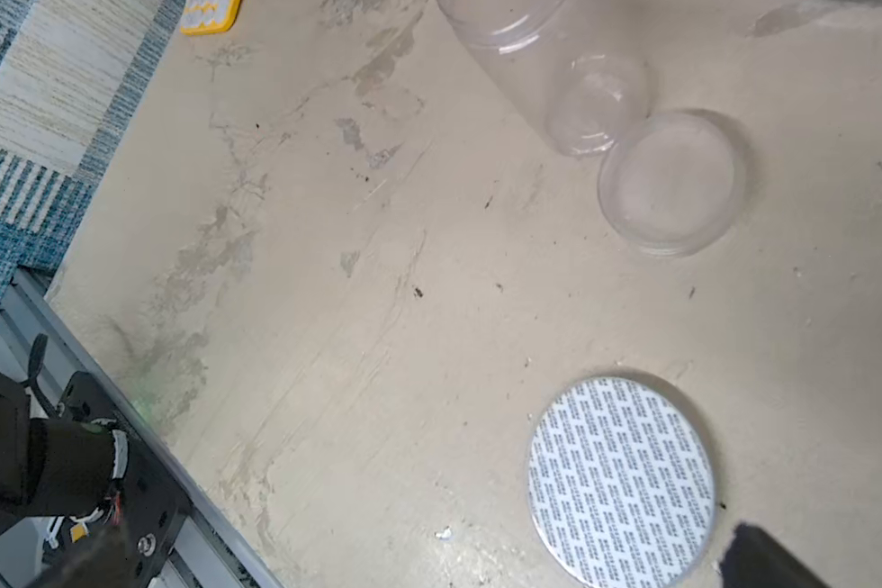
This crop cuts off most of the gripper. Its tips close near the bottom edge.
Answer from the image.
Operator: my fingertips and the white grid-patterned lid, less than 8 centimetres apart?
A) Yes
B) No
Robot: B
